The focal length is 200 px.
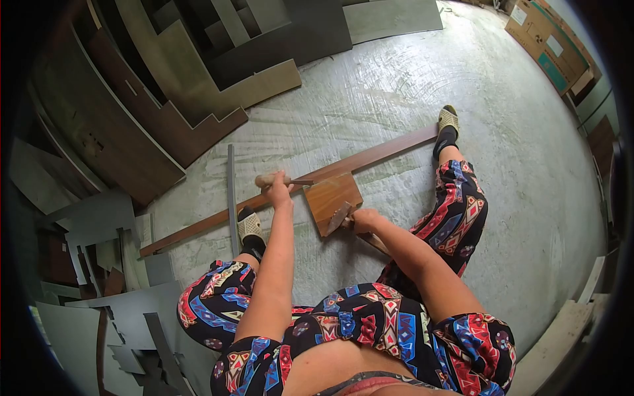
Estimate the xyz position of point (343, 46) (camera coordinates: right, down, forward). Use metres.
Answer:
(0.122, -0.697, 0.812)

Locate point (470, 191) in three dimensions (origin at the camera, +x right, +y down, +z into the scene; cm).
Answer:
(30.4, 0.6, 32.1)

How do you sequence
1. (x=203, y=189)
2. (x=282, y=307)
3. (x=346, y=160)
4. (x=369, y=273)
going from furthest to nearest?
(x=203, y=189)
(x=346, y=160)
(x=369, y=273)
(x=282, y=307)

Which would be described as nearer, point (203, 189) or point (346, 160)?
point (346, 160)

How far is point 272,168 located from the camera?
0.735m

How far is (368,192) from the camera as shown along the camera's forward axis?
669 mm

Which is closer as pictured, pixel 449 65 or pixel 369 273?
pixel 369 273

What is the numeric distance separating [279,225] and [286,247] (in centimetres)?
5.3

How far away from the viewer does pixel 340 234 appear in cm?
63.8

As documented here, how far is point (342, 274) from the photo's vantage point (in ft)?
2.044

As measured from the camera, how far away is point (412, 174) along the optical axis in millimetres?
666

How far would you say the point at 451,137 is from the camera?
22.86 inches

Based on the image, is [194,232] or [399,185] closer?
[399,185]

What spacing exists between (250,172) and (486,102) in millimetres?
1178

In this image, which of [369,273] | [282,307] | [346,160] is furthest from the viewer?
[346,160]

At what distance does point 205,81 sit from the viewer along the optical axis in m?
0.654

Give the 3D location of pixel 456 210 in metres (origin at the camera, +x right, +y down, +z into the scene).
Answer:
(0.268, 0.044, 0.328)

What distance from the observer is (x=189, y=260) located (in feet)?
2.313

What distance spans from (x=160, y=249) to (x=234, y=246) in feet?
1.610

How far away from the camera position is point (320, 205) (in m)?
0.657

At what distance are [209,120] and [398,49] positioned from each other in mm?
983

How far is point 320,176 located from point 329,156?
0.284 ft

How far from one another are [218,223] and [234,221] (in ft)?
0.362
